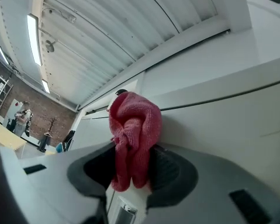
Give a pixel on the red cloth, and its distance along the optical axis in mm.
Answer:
[133, 136], 94 mm

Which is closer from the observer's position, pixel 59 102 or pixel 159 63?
pixel 159 63

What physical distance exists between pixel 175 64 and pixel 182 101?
2.871 ft

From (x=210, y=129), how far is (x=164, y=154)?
0.186 ft

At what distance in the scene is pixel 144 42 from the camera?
2.995ft

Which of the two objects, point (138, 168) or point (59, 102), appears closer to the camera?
point (138, 168)

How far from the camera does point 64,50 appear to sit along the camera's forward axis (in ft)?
3.467

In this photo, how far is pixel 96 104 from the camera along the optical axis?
2.432m

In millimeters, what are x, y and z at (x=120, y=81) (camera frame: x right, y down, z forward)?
(-332, -523, 1438)

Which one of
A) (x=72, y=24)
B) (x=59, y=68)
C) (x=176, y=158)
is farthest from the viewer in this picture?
(x=59, y=68)

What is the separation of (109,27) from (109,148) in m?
1.295

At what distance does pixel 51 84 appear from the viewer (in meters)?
2.417

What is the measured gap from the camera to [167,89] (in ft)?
2.506

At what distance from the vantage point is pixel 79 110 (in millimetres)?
3842

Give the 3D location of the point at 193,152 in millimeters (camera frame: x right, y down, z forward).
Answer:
(48, 38, 73)

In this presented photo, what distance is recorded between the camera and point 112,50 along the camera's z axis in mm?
1074

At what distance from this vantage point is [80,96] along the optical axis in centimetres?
289.2

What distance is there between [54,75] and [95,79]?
1648 millimetres
